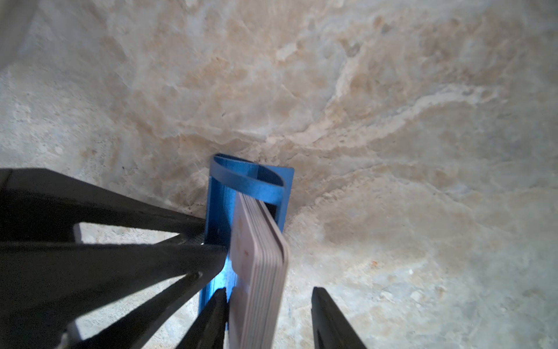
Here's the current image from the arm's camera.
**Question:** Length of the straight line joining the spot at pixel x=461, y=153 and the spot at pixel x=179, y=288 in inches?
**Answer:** 5.9 inches or so.

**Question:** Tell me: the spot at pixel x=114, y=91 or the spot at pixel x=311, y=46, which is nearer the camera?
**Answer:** The spot at pixel x=311, y=46 is nearer.

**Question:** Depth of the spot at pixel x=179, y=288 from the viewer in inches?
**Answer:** Maybe 3.7 inches.

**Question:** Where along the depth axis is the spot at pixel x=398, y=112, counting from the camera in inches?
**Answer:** The camera is 3.8 inches from the spot at pixel x=398, y=112.

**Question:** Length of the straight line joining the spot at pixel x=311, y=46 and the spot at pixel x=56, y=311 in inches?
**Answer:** Just about 5.1 inches.

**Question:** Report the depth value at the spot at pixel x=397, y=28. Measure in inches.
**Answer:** Somewhere near 3.5 inches.

